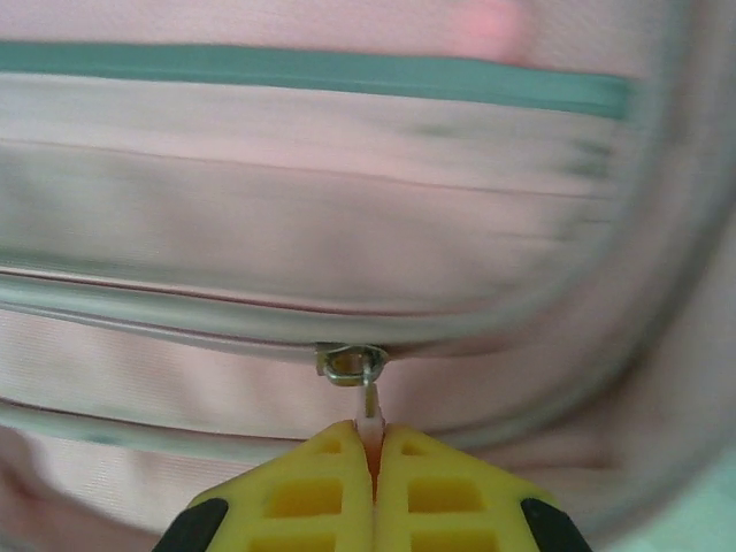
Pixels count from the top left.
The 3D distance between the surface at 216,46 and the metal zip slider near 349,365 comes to 78 mm.
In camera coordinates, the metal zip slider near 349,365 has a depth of 103 mm.
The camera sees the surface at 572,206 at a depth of 101 mm.
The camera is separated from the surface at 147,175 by 108 mm.
